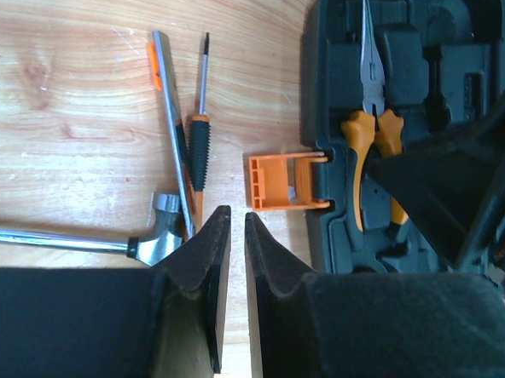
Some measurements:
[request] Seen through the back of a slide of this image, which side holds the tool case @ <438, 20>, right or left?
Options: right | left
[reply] left
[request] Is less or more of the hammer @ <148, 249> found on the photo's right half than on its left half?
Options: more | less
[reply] less
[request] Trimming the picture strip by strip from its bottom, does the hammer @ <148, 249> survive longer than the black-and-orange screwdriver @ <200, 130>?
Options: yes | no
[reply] no
